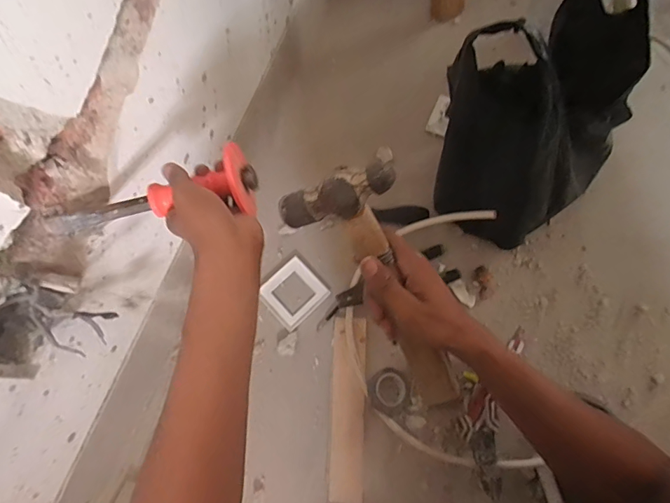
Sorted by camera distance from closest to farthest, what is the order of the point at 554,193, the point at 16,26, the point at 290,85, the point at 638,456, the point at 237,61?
the point at 16,26 < the point at 638,456 < the point at 554,193 < the point at 237,61 < the point at 290,85

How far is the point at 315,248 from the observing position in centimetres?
70.3

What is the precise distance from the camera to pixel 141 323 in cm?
59.9

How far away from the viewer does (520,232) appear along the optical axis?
61.0 cm

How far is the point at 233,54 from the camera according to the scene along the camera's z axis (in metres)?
0.601

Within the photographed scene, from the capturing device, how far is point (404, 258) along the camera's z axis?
0.394 metres

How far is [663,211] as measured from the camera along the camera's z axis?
0.588 m

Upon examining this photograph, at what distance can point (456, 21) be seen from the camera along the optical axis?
2.689 feet

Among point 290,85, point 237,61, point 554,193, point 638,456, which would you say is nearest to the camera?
point 638,456

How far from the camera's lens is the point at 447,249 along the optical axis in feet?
2.262

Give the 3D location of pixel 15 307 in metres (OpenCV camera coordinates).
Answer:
(-0.312, 0.054, 0.450)

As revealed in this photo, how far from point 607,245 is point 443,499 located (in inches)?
18.09

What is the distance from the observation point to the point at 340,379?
64.2cm

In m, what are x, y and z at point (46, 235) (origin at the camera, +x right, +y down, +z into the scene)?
(-0.283, -0.018, 0.444)

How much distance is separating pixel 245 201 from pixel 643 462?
1.419 ft

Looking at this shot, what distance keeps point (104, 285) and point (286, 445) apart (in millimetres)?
330

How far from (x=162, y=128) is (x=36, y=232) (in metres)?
0.168

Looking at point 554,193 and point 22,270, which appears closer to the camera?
point 22,270

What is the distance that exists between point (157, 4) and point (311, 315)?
0.451m

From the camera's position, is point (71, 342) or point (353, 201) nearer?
point (353, 201)

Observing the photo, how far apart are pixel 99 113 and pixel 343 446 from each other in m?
0.514

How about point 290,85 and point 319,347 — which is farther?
point 290,85

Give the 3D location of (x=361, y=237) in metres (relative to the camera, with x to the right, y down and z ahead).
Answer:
(0.025, -0.014, 0.380)
